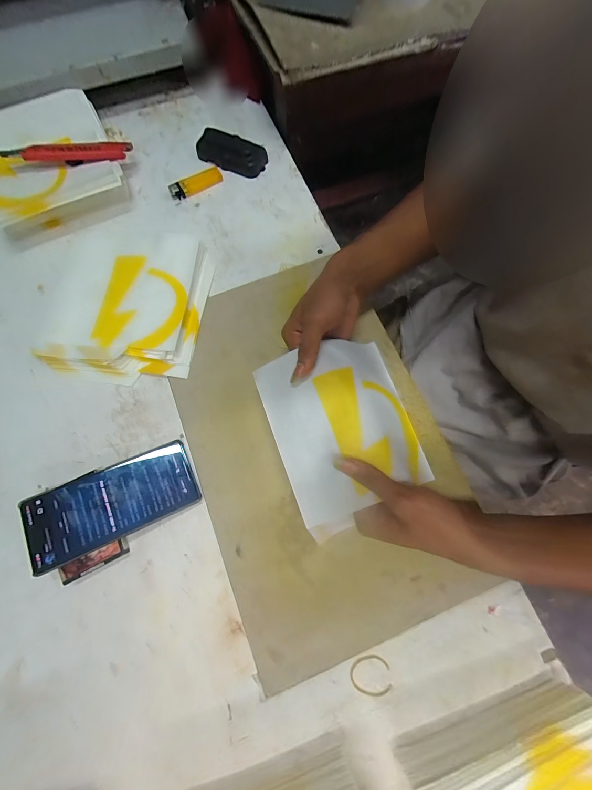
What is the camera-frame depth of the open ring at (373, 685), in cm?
29.1
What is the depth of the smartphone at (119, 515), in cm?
31.5
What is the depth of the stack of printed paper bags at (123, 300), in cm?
38.4
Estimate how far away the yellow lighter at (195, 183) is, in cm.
43.7
